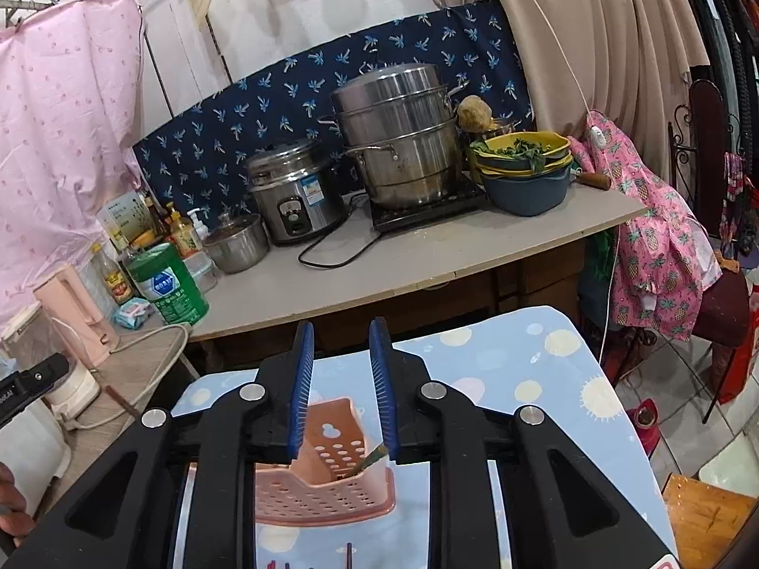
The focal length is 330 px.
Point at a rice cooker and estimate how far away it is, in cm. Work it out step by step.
Position in the image: (293, 187)
Endpoints: (280, 145), (310, 236)
Apparent span = sqrt((310 - 280)^2 + (236 - 145)^2) = 96 px
True span: about 26.1 cm
Depth = focal length * true span / apparent span = 330 * 26.1 / 96 = 89.7 cm
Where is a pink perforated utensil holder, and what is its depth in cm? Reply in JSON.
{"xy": [308, 493], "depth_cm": 22.2}
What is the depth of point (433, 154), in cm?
68.5
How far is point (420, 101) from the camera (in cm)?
63.2
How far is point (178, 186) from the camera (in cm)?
114.5
